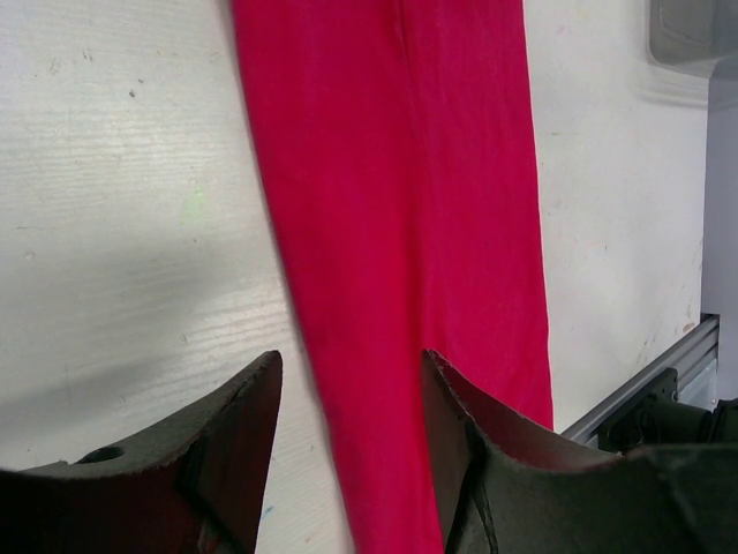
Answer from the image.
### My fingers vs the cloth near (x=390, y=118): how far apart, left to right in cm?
right by 1.7 centimeters

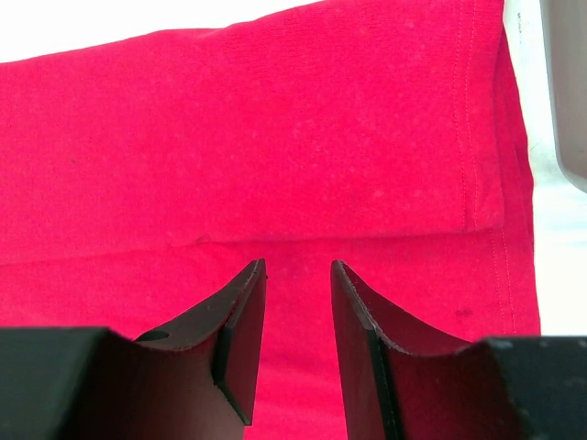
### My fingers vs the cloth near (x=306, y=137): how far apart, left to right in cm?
right by 0.5 centimeters

